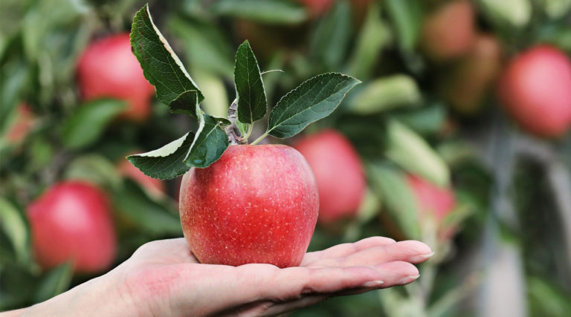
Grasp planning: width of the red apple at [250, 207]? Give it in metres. around 0.074 meters
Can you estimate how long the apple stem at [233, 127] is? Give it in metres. around 0.023 meters
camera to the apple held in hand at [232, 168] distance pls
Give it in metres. around 0.567 meters
